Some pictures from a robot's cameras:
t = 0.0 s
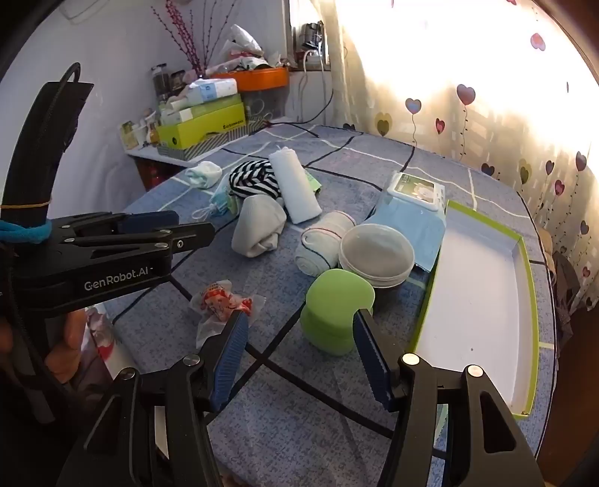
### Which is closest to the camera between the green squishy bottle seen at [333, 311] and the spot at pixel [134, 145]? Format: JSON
{"estimate": "green squishy bottle seen at [333, 311]"}

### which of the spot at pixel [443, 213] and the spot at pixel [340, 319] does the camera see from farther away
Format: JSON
{"estimate": "spot at pixel [443, 213]"}

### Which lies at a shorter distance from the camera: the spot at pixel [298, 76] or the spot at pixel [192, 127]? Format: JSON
{"estimate": "spot at pixel [192, 127]"}

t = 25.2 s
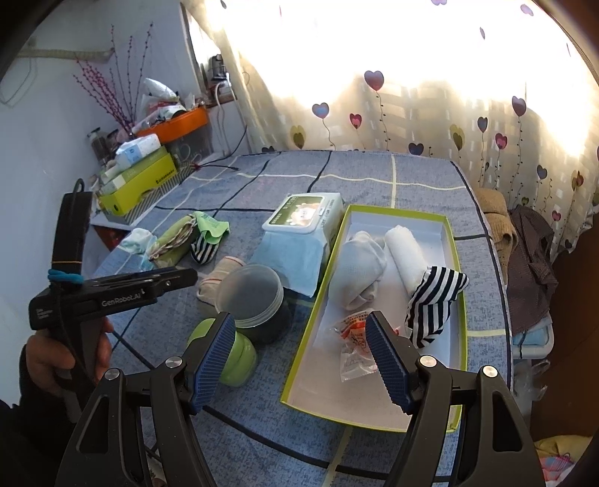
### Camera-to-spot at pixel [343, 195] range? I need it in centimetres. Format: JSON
{"estimate_cm": 41.2}

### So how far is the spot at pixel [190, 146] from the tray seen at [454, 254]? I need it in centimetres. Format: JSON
{"estimate_cm": 90.2}

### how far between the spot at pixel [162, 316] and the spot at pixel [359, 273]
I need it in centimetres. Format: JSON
{"estimate_cm": 27.3}

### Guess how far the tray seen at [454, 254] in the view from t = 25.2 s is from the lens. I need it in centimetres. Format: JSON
{"estimate_cm": 23.5}

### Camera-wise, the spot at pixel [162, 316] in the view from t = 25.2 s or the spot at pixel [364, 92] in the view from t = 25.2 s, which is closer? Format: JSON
{"estimate": "spot at pixel [162, 316] in the view from t = 25.2 s"}

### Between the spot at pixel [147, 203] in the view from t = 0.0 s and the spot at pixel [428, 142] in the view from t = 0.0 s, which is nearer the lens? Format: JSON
{"estimate": "spot at pixel [147, 203] in the view from t = 0.0 s"}

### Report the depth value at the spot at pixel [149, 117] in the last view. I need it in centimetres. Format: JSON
{"estimate_cm": 61.9}

